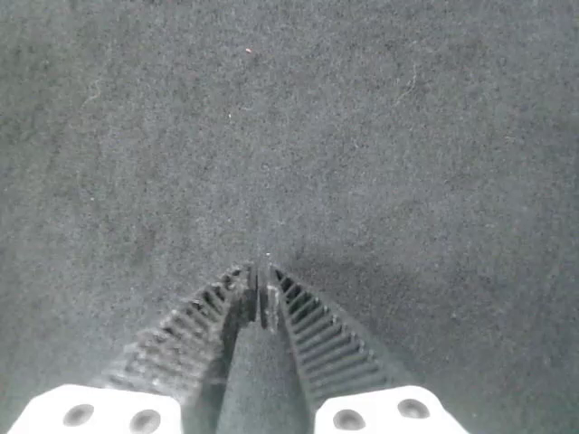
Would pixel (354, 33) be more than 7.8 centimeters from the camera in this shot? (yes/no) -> Yes.
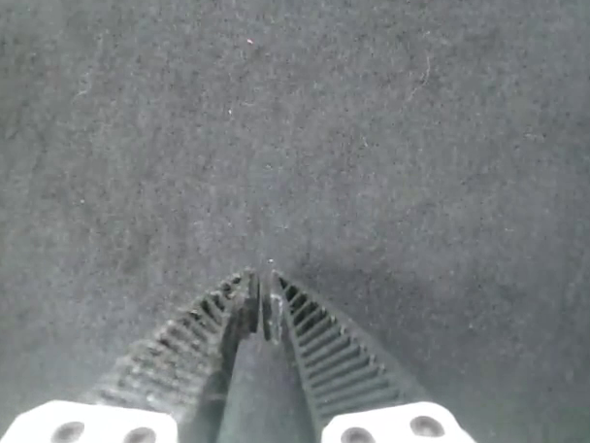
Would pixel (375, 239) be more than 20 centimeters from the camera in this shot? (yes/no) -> No.
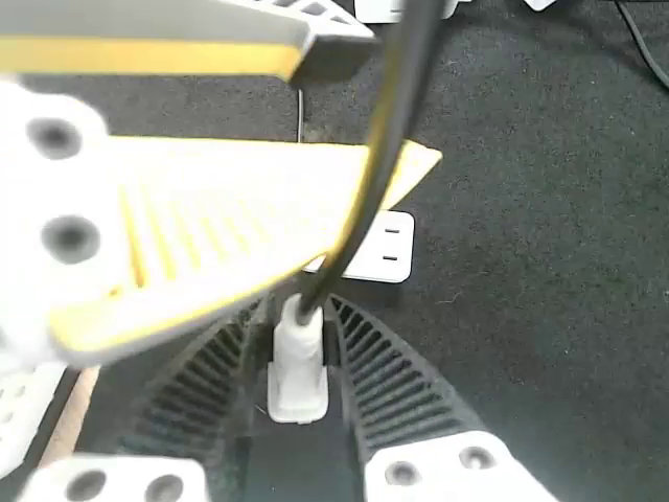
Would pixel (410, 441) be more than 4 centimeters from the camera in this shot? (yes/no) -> Yes.
